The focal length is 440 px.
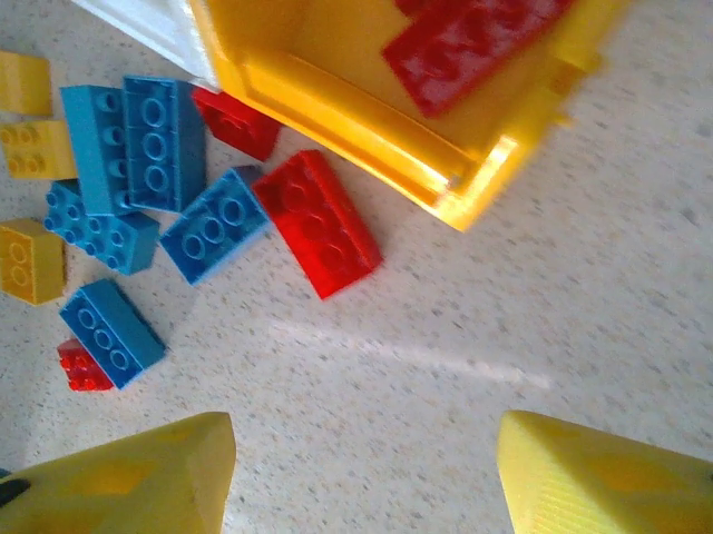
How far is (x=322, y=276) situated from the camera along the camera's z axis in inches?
8.03

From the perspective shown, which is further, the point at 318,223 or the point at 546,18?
the point at 318,223

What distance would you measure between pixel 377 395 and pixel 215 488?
0.540ft

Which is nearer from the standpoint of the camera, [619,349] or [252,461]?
[619,349]

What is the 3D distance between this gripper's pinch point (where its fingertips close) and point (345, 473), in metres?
0.193

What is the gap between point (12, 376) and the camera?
0.348 meters

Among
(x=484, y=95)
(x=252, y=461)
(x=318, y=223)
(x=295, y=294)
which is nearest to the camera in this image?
(x=484, y=95)

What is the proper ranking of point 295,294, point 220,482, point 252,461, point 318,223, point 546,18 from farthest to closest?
1. point 252,461
2. point 295,294
3. point 318,223
4. point 546,18
5. point 220,482

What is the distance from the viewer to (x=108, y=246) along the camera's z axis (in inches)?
9.76

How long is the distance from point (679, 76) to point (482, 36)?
74 millimetres

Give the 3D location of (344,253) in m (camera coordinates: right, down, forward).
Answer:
(-0.006, -0.008, 0.197)

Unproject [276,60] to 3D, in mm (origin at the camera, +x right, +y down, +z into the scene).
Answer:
(-31, -82, 168)

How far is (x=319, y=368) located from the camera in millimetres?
248

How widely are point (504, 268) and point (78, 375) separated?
0.278 m

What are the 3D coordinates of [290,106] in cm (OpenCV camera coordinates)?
(-2.7, -6.5, 17.1)

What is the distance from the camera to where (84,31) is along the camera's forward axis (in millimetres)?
235

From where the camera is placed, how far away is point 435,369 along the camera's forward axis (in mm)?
225

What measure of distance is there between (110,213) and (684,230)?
264mm

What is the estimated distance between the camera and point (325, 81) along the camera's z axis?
16.5 centimetres

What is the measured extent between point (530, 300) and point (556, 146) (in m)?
0.068

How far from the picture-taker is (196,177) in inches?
8.88

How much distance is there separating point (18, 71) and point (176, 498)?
0.278m

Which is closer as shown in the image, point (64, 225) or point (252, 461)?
point (64, 225)

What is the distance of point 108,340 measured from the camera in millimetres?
273

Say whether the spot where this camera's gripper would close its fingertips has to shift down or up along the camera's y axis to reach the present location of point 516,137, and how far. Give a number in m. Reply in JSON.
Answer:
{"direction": "up", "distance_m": 0.070}

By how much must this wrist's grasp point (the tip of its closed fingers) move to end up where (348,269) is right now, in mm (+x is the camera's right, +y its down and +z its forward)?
(-6, -35, 106)

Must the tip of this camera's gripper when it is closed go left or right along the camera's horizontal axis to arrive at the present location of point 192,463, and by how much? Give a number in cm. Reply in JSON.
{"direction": "left", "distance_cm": 2.9}
